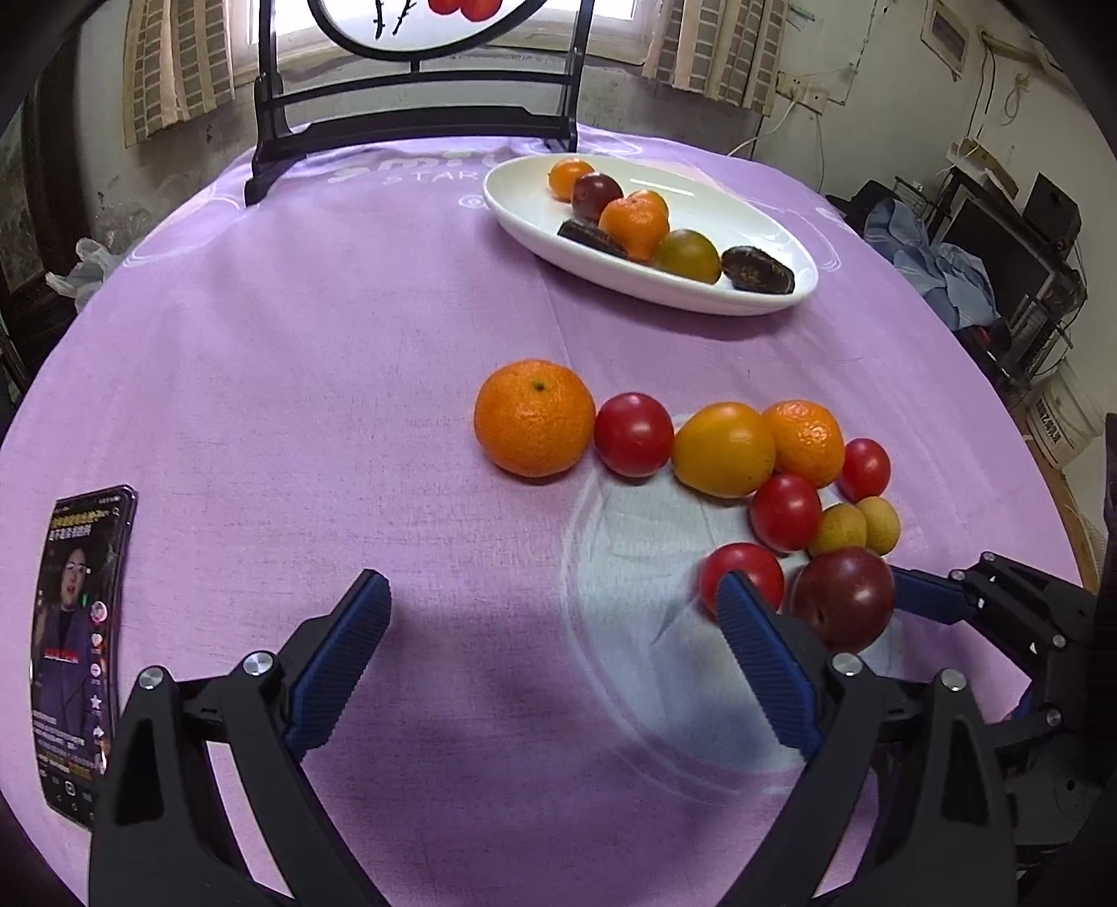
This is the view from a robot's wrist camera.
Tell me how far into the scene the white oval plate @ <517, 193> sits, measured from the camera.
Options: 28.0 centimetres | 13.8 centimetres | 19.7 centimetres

28.0 centimetres

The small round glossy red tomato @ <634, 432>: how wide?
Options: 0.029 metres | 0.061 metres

0.029 metres

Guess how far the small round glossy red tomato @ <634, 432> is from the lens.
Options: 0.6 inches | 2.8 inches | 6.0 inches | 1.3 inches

6.0 inches

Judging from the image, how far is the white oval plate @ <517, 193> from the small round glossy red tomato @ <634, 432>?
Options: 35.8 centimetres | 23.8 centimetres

23.8 centimetres

